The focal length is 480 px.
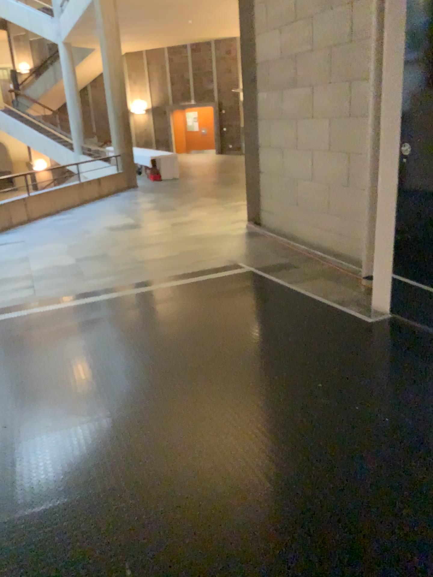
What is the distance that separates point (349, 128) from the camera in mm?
4512

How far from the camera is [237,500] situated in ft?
6.75

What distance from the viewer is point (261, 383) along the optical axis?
304 cm

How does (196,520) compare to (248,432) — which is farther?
(248,432)

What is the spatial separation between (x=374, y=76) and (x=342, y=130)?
2.43ft

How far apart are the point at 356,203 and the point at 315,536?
3.45 m

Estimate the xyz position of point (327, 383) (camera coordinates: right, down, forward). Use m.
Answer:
(0.68, 0.62, 2.95)

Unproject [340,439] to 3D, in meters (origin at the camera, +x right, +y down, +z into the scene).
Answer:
(0.62, 0.78, 2.39)

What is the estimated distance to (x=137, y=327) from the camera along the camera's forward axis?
13.6 ft

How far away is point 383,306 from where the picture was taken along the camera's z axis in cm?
403

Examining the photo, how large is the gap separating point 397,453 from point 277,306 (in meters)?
2.19

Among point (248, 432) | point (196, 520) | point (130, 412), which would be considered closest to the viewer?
point (196, 520)

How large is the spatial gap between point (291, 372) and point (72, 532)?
165cm

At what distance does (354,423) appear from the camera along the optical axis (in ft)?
8.24

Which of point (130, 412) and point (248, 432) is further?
point (130, 412)

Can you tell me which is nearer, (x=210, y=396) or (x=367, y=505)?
(x=367, y=505)

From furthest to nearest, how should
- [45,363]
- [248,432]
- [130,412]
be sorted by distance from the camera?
[45,363] → [130,412] → [248,432]

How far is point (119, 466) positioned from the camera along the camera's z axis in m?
2.35

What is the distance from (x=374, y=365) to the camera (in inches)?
123

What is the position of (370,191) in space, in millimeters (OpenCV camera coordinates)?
(1433, -842, 4500)

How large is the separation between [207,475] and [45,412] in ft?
3.99

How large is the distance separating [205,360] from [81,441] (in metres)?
1.08

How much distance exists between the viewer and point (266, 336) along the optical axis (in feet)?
12.3
